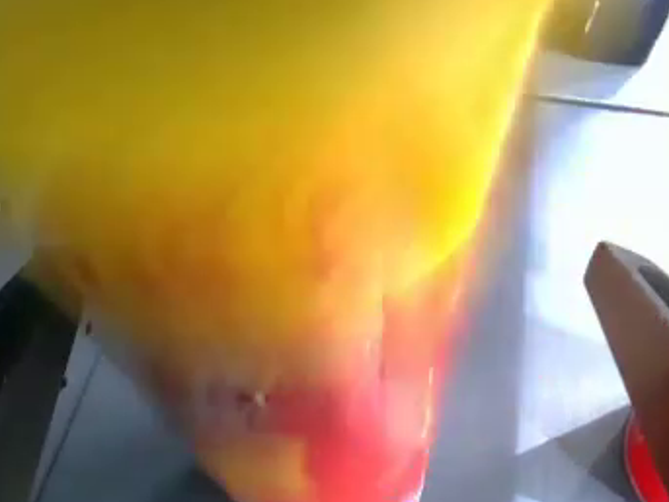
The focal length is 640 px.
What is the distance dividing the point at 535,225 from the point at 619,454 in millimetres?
106

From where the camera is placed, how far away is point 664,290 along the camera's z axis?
10.9 cm

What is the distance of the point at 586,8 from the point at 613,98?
0.162 ft

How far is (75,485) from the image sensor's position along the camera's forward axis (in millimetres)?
222

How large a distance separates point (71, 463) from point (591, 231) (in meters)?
0.240

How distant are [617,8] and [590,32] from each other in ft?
0.055

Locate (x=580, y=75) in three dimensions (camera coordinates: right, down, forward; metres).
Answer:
(0.130, -0.093, 0.362)

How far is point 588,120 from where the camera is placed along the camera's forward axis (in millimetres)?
342

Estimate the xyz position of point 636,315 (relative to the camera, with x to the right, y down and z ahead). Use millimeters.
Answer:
(50, 11, 111)

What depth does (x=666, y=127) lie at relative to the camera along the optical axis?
0.340 metres

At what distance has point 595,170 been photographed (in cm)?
32.1

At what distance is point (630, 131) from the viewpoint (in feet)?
1.108

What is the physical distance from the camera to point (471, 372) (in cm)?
25.6

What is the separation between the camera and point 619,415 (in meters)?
0.248

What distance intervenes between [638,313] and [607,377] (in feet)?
0.530

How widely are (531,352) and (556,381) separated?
1.5cm

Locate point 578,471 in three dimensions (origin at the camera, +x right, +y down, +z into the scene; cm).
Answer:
(8.7, 7.9, 23.4)

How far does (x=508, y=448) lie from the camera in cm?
23.8
